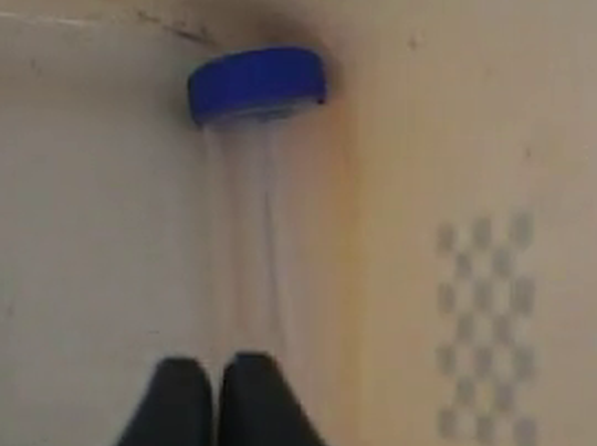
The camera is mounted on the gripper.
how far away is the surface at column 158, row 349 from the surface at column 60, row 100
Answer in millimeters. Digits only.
66
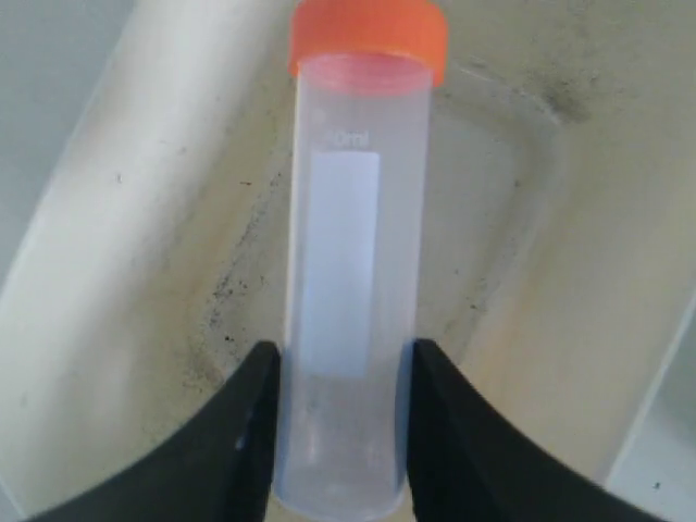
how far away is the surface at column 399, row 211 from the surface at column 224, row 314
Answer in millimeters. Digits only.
221
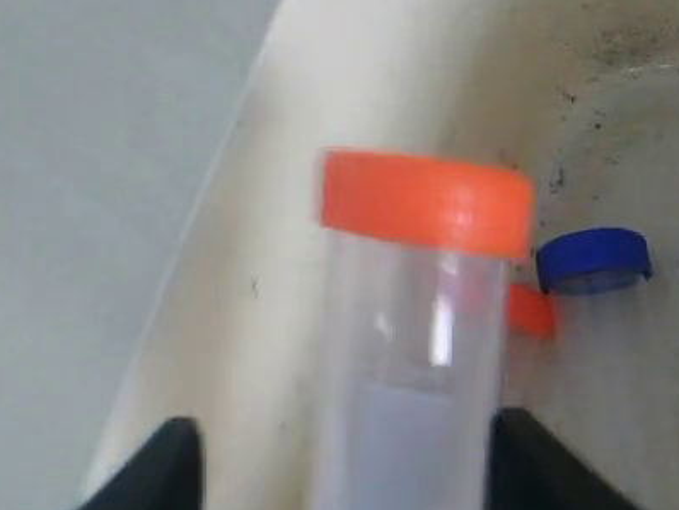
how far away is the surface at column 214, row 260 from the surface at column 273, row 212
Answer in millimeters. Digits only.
22
